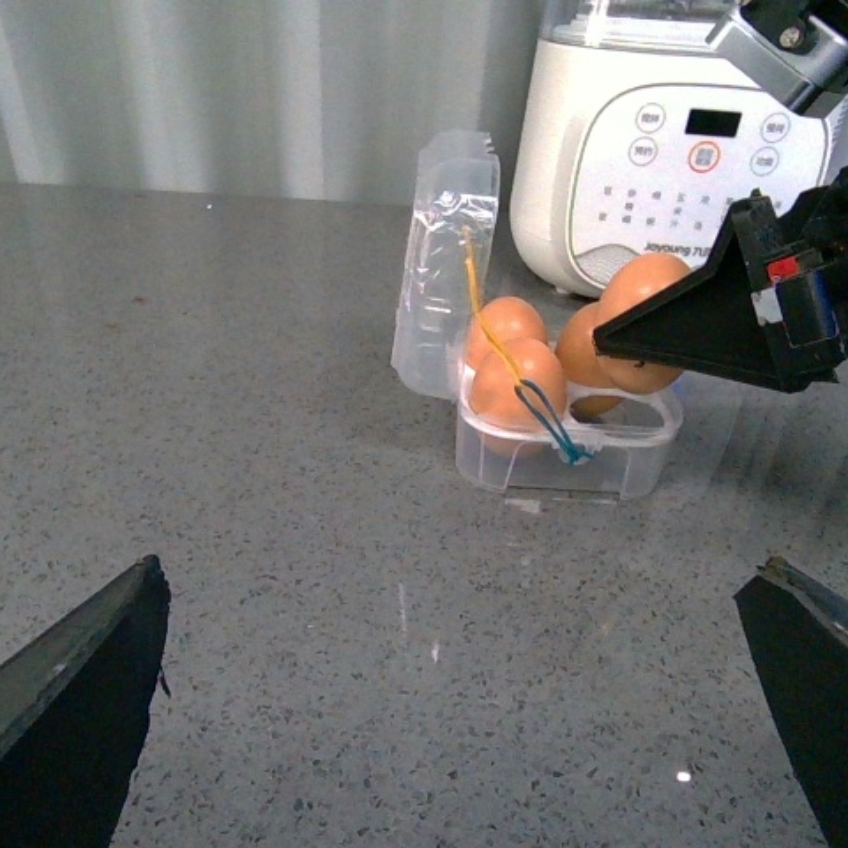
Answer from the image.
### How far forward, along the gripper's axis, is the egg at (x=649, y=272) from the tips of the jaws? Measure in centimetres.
19.4 centimeters

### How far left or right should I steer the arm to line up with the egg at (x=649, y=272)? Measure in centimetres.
right 9.3 centimeters

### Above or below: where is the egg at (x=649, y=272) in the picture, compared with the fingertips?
above

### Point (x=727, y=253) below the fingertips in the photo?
no

